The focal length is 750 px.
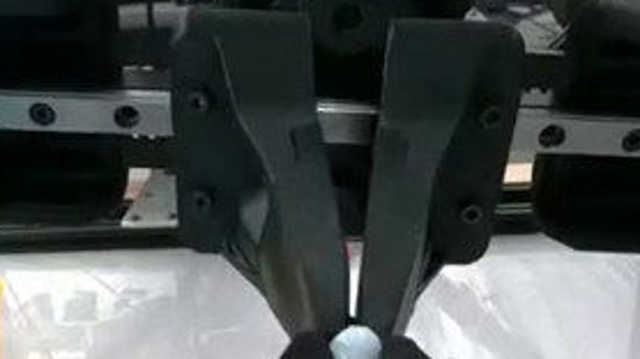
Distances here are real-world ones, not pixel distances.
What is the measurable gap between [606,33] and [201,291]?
39.0cm

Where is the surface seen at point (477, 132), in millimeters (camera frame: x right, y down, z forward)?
(34, -10, 163)

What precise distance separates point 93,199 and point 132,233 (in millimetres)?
413

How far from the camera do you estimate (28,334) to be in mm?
464

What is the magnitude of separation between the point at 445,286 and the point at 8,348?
28.9 centimetres

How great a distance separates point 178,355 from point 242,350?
3.9 cm

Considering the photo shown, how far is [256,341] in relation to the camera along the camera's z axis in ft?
1.472

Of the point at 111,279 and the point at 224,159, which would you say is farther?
the point at 111,279

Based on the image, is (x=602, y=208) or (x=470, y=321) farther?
(x=470, y=321)

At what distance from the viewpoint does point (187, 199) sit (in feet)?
0.559

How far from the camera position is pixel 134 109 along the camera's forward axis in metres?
0.176

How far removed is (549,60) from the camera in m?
0.177

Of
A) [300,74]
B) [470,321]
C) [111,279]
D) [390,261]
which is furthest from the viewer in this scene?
[111,279]

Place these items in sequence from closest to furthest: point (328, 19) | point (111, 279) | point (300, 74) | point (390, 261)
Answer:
point (390, 261), point (300, 74), point (328, 19), point (111, 279)

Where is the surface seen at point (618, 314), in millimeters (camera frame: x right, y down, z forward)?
(186, 85, 469)

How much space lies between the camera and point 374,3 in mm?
177

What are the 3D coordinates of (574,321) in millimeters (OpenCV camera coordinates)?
(157, 88, 464)

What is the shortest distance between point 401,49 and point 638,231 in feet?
0.274

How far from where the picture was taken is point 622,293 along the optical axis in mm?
496

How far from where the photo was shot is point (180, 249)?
586 millimetres

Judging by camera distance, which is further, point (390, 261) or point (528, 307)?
point (528, 307)

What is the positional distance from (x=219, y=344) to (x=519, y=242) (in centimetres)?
25.4

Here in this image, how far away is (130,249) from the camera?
0.587m
